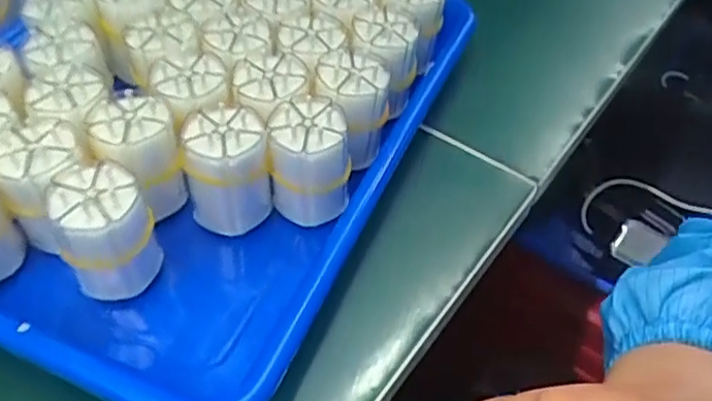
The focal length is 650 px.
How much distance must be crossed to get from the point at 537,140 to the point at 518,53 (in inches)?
7.02

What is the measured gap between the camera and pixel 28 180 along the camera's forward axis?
0.281 meters

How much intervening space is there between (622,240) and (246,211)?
434mm

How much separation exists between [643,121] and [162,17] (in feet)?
1.647

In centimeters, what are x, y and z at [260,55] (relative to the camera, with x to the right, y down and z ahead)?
(-5.0, -7.6, 33.8)

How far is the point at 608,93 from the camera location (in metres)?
0.432

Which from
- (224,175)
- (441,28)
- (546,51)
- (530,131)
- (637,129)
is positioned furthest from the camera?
(637,129)

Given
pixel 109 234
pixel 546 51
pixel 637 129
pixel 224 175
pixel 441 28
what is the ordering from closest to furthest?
1. pixel 109 234
2. pixel 224 175
3. pixel 546 51
4. pixel 441 28
5. pixel 637 129

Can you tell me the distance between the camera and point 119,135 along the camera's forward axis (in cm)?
29.8

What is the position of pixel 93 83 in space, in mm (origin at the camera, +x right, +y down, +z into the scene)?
(-131, -58, 325)

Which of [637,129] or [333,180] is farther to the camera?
[637,129]

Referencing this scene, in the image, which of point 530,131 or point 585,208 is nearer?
point 530,131

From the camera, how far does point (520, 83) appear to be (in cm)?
40.6

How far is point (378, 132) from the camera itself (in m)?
0.354

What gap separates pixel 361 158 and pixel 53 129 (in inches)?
5.93

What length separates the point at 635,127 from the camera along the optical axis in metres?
0.661

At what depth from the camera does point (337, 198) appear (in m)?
0.335

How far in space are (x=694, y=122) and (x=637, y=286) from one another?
51.2 centimetres

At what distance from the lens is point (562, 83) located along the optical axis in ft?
1.383

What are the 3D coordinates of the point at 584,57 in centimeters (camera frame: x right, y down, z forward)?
(14.0, -8.7, 39.7)

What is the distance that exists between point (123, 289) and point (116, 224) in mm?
46

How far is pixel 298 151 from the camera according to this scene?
0.298 m

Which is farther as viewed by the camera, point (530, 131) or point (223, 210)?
point (530, 131)
